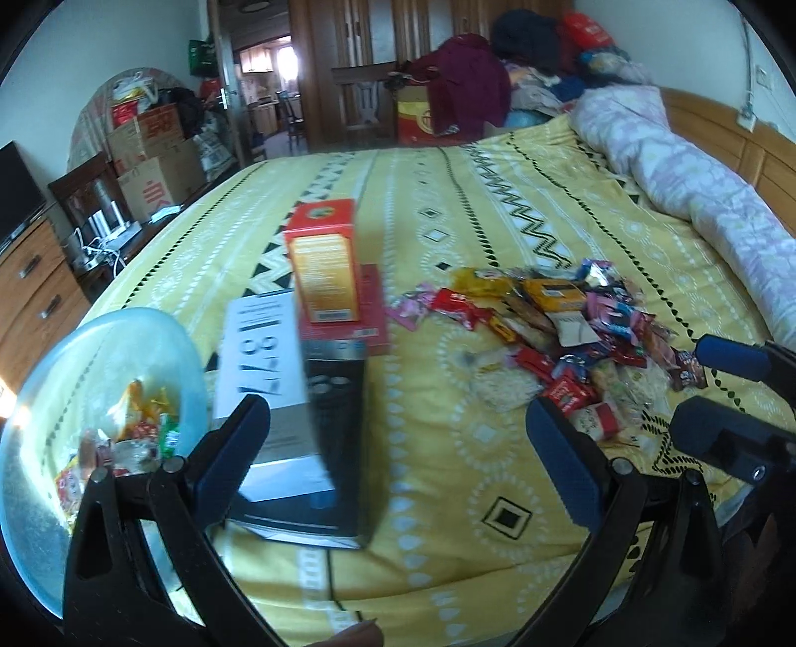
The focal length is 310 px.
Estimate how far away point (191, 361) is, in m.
0.20
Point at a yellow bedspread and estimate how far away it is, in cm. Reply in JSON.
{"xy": [448, 498], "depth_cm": 23.0}
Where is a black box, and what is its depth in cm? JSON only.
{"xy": [339, 423], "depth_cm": 22.0}
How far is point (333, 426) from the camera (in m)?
0.22
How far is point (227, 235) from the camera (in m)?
0.61
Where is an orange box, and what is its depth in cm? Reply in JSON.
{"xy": [326, 264], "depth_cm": 32.2}
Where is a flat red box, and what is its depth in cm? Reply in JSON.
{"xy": [373, 319], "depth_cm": 39.3}
